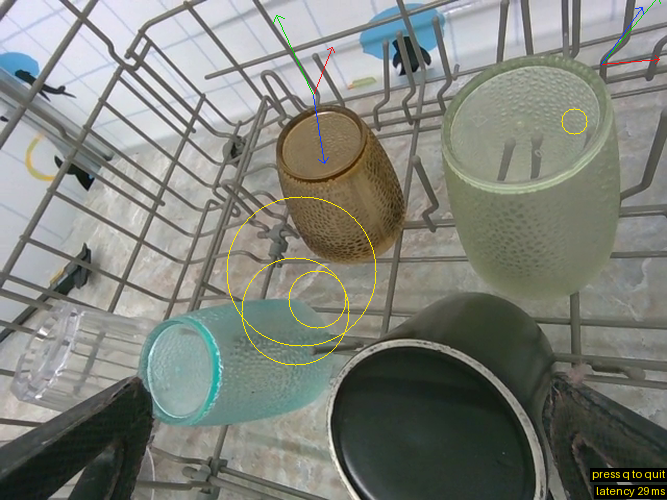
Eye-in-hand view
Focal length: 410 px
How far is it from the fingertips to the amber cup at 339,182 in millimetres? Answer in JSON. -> {"result_mm": 128}
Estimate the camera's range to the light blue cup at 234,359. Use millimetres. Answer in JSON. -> {"result_mm": 202}
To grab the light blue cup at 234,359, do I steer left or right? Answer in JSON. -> {"result": "left"}
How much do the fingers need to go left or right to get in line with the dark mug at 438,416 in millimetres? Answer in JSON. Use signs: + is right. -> {"right_mm": 33}
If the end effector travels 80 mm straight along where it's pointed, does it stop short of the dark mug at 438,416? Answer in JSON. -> {"result": false}
